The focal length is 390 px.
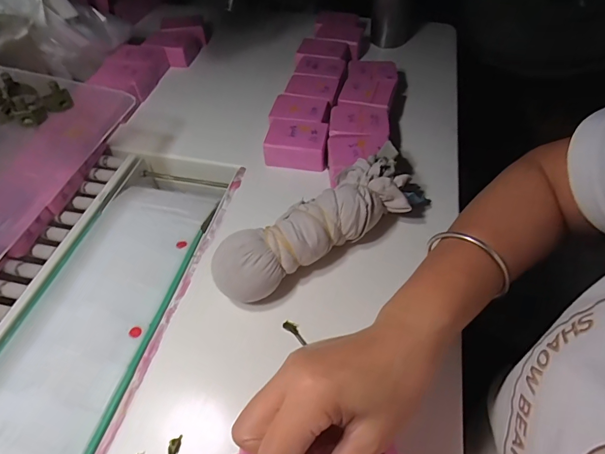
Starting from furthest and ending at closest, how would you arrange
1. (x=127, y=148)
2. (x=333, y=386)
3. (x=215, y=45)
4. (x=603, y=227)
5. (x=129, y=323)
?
(x=215, y=45)
(x=127, y=148)
(x=129, y=323)
(x=603, y=227)
(x=333, y=386)

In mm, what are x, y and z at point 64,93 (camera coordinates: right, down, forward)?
(-236, -132, 386)

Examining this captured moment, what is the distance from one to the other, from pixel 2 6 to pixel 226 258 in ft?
1.481

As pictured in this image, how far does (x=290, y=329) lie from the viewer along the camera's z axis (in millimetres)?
344

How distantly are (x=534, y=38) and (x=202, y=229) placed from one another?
0.949 metres

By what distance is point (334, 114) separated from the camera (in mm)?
490

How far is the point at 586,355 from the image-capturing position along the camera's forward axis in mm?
205

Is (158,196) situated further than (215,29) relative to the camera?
No

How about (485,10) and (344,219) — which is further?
(485,10)

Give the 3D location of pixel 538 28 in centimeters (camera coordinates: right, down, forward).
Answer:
(54.1, -45.5, 89.1)

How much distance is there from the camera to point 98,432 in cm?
29.6

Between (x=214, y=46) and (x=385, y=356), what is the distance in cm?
63.8

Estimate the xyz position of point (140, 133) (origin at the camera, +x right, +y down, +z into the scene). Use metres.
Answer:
(-0.224, -0.130, 0.538)

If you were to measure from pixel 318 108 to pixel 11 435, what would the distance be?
44.5 cm

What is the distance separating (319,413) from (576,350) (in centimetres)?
14.4

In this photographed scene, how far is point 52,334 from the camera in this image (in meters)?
0.334

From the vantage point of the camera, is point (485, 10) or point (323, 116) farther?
point (485, 10)

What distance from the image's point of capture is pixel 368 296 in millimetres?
403

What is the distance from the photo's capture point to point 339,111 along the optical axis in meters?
0.494

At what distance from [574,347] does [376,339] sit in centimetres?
10.7

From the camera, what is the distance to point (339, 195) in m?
0.373

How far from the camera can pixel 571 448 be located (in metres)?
0.203

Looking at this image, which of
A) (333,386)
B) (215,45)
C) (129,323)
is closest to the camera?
(333,386)
